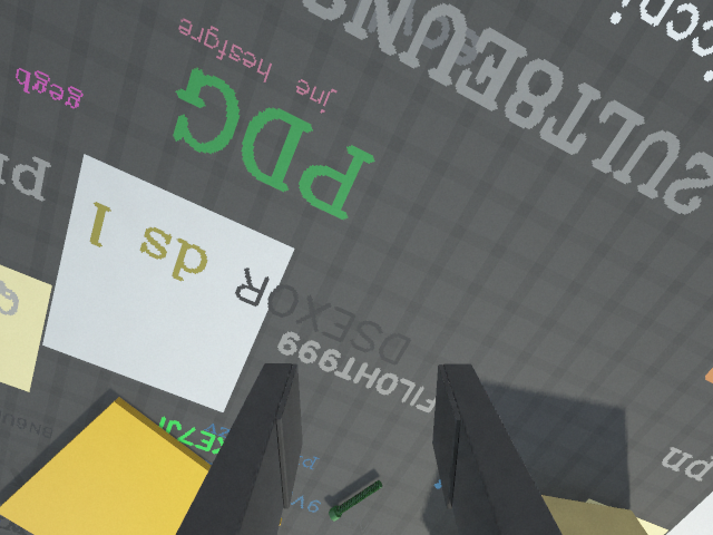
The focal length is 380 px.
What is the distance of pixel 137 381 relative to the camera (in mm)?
183

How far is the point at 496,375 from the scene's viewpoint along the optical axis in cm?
17.6

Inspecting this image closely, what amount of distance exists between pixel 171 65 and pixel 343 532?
0.239 m

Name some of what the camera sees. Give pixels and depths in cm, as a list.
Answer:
- tile (111,480): 20.0 cm
- bolt (353,501): 19.9 cm

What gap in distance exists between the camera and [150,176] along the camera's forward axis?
15.0cm

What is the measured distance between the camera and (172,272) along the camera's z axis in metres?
0.163

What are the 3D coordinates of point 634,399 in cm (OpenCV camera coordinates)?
(13.2, 6.2, 17.8)

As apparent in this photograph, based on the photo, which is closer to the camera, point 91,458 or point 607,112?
point 607,112

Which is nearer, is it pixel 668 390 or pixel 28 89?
pixel 28 89

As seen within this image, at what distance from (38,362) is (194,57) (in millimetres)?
155

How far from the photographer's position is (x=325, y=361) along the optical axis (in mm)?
176

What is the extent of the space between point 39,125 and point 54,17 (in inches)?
1.48

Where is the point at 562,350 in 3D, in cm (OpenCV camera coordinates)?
(9.3, 3.7, 17.0)

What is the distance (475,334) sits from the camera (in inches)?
6.65

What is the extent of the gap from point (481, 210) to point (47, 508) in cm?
26.9

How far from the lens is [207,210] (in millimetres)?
154

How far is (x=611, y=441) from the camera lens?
7.35 inches
